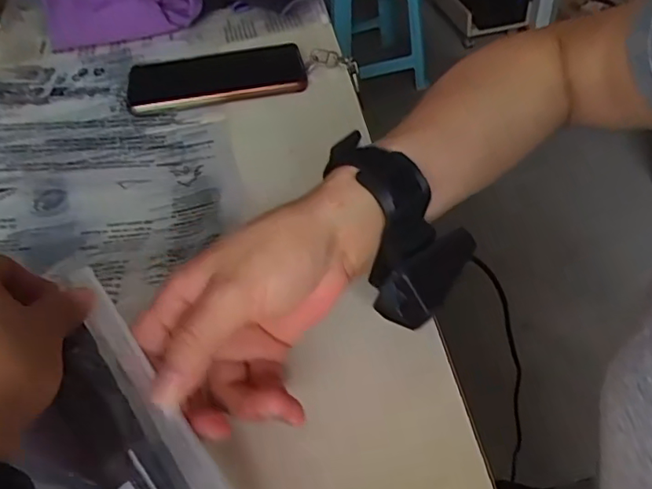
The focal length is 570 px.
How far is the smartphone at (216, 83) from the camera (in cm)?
53.5
